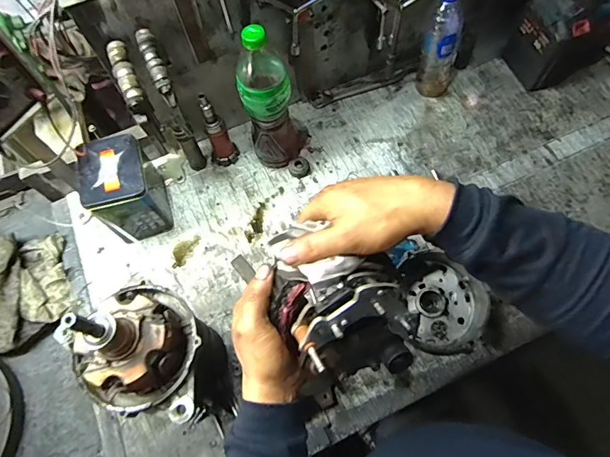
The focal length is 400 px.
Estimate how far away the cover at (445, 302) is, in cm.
59.7
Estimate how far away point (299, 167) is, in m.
0.732
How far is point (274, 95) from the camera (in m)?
0.601
